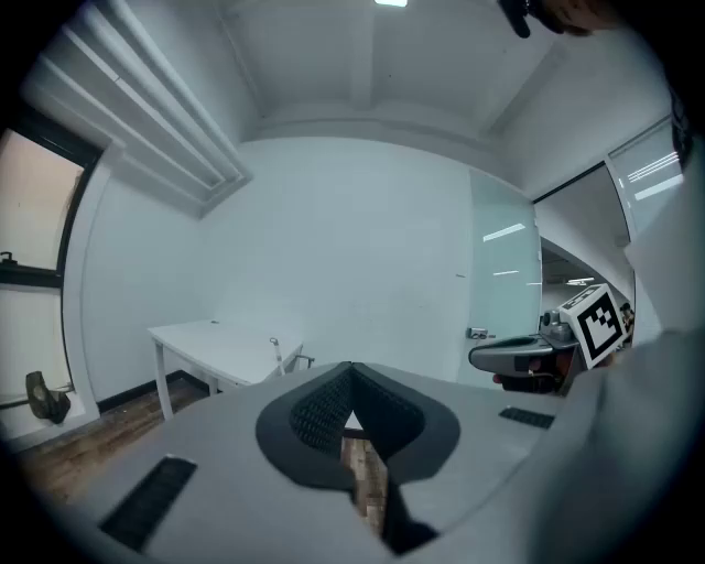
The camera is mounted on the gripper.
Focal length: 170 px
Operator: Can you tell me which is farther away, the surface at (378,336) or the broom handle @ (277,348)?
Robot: The surface at (378,336).
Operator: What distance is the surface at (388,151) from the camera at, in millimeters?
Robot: 1242 mm.
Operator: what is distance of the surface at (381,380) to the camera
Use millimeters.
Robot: 84 mm.
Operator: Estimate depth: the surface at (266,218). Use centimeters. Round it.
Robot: 120 cm.
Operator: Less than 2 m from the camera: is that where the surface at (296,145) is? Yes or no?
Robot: Yes.
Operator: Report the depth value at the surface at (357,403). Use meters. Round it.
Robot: 0.10 m.
